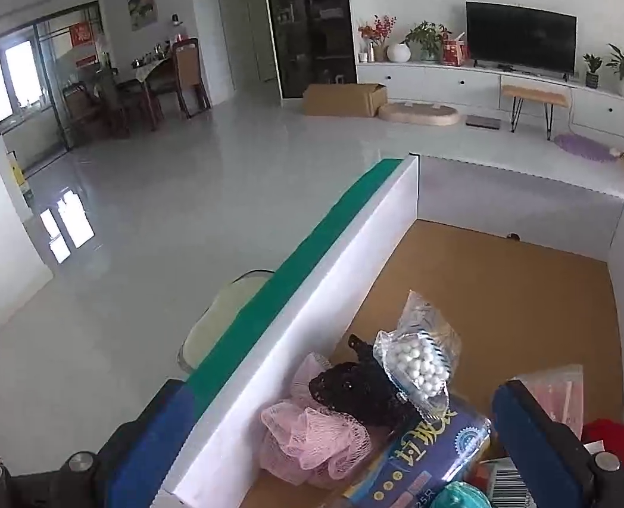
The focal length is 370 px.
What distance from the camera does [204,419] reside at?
197 mm

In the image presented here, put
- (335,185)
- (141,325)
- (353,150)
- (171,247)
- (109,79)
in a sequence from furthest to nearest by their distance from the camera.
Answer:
1. (109,79)
2. (353,150)
3. (335,185)
4. (171,247)
5. (141,325)

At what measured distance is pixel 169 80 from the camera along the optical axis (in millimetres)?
3543

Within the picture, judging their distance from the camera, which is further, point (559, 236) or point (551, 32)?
point (551, 32)

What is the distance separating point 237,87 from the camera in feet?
13.374

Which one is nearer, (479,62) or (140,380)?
(140,380)

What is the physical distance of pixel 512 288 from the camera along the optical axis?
362 millimetres

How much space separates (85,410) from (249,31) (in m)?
4.071

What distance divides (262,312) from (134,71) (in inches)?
177.45

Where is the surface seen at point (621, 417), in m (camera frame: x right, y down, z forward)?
(0.271, 0.140, 0.213)

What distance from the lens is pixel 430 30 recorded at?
2.491 m

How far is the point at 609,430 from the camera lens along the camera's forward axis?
0.190m

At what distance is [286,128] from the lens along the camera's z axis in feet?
9.117

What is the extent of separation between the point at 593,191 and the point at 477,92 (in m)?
2.587

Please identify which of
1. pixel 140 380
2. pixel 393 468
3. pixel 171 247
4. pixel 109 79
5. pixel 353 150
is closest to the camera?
pixel 393 468

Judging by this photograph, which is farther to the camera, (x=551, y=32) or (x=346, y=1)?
(x=346, y=1)

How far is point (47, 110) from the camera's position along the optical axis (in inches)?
137.93

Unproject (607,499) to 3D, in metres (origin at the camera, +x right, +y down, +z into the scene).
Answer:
(0.058, 0.048, 0.042)

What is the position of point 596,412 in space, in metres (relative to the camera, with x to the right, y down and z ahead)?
(0.245, 0.133, 0.225)

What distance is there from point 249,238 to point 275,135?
1.348 m

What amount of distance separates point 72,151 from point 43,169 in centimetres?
45.3

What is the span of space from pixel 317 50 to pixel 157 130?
6.074 ft

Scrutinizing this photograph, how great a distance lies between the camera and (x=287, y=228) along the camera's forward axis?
1641mm
